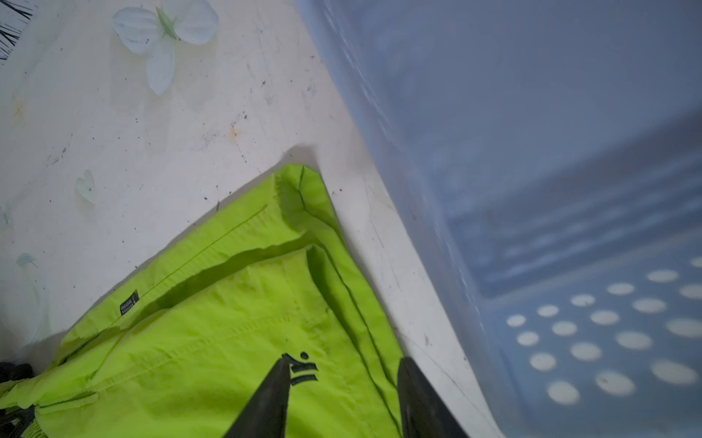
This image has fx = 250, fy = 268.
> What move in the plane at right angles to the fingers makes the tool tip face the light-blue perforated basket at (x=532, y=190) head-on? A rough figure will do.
right by 104 millimeters / up by 45 millimeters
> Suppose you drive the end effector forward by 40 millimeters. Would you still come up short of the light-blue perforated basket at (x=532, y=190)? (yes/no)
yes
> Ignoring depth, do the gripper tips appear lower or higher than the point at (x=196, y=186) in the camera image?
lower
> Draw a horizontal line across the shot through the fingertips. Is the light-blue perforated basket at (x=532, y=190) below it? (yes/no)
no
